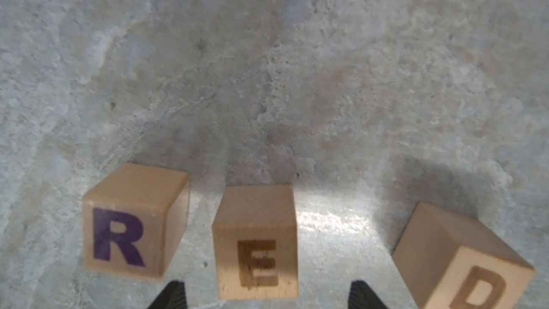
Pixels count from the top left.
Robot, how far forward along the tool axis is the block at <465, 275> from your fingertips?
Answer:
Approx. 0.6 cm.
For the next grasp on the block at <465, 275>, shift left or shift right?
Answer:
It's right for the block at <465, 275>.
